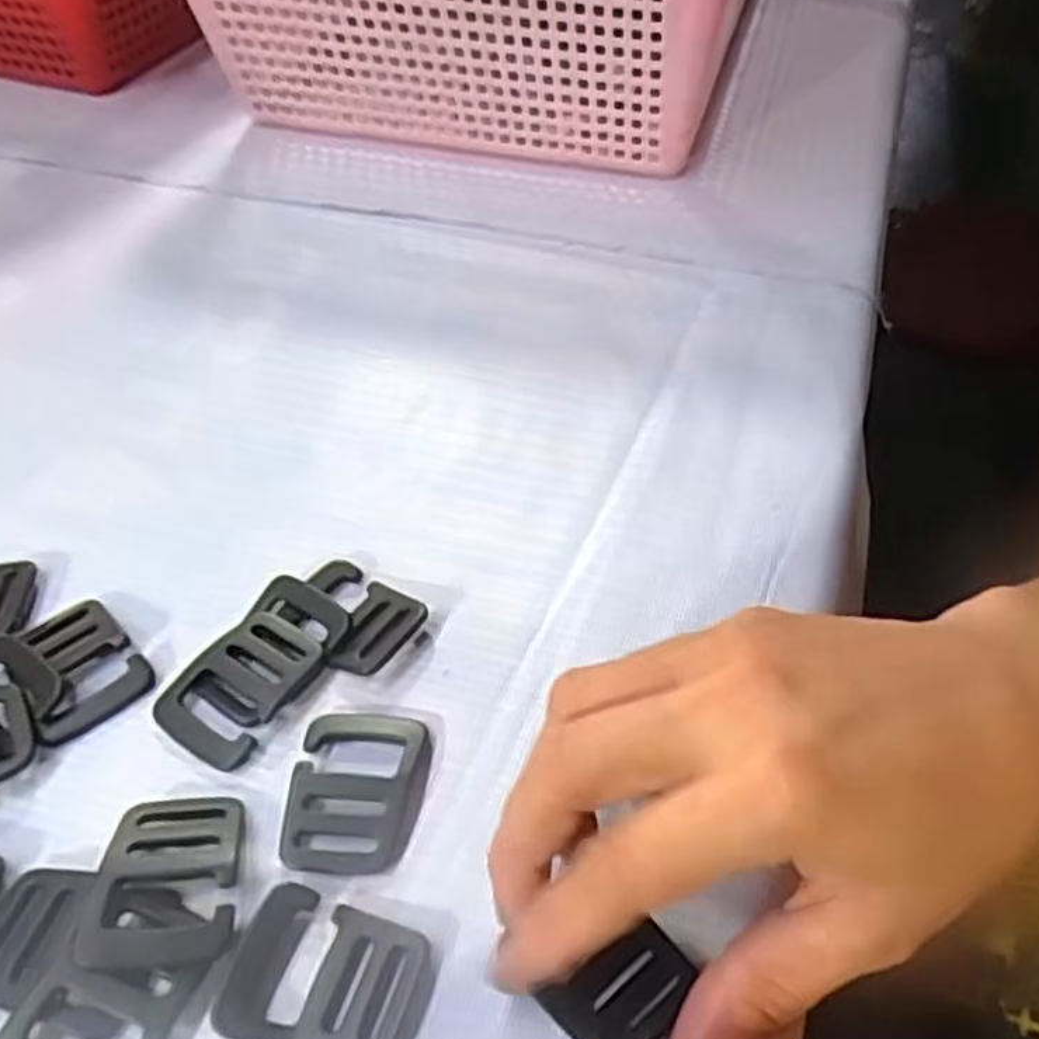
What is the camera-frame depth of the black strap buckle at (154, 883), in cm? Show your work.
Edges: (79, 921), (234, 921)
Physical size parallel to the image plane ≈ 3.8 cm
Apparent size = 234 - 79 = 155 px
Focal length ≈ 920 px
Depth = focal length · physical size / apparent size = 920 · 3.8 / 155 = 22.6 cm
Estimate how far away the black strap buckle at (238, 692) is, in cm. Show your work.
Edges: (291, 623), (184, 750)
Physical size parallel to the image plane ≈ 4.7 cm
Apparent size = √((291 - 184)² + (750 - 623)²) = 166 px
Depth = focal length · physical size / apparent size = 920 · 4.7 / 166 = 26.0 cm
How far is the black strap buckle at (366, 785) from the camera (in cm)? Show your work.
Edges: (356, 713), (356, 876)
Physical size parallel to the image plane ≈ 4.3 cm
Apparent size = 876 - 713 = 163 px
Depth = focal length · physical size / apparent size = 920 · 4.3 / 163 = 24.3 cm
